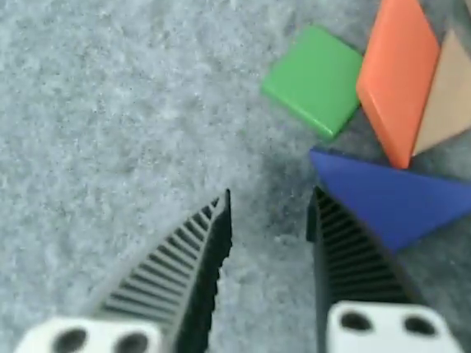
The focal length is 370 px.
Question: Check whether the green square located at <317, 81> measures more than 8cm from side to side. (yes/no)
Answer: no

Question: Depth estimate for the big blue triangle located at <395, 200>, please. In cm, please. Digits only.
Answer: 12

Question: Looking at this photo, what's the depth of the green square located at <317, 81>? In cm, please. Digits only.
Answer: 13

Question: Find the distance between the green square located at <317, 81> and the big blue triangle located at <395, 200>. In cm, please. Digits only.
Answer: 5

